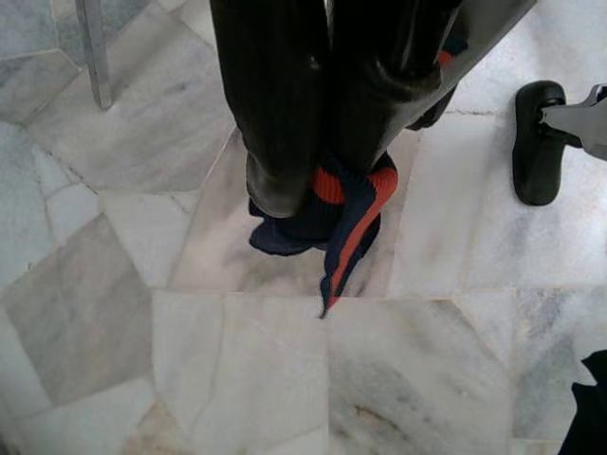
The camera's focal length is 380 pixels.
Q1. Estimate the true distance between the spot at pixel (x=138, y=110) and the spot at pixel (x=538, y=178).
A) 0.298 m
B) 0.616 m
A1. B

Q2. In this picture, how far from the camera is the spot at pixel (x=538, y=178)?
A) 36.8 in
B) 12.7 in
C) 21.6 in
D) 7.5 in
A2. C

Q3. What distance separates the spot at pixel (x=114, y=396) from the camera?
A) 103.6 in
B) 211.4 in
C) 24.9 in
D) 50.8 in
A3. C

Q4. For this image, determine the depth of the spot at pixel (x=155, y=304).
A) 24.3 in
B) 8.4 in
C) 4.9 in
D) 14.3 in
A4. A

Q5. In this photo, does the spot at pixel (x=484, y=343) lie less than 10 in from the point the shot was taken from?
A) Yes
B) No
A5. B

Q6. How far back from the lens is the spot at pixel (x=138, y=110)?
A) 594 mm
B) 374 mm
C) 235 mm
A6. A

